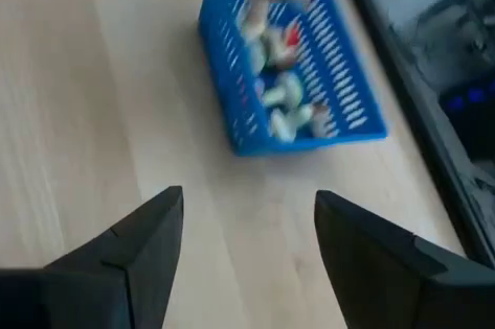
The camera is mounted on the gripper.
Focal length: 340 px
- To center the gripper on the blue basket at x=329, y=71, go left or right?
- Right
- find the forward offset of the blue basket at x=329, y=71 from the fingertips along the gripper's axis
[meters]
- 0.19 m
